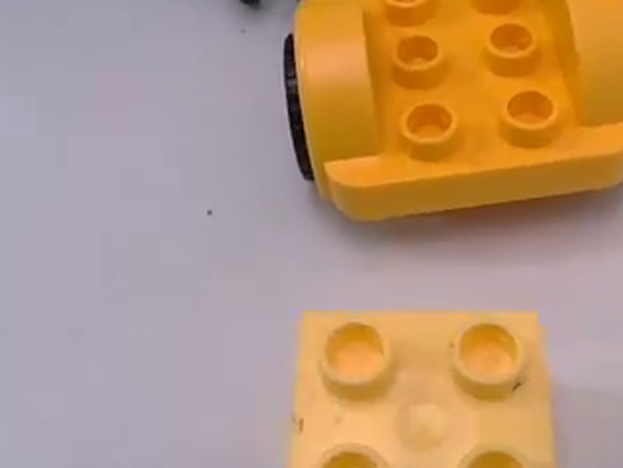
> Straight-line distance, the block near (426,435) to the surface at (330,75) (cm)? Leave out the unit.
5.7
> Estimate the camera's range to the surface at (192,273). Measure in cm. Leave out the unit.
14.3
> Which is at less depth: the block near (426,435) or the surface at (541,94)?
block near (426,435)
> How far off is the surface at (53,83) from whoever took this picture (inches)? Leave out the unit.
7.0
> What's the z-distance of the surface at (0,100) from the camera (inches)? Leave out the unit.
7.0
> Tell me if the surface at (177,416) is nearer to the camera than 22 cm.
yes
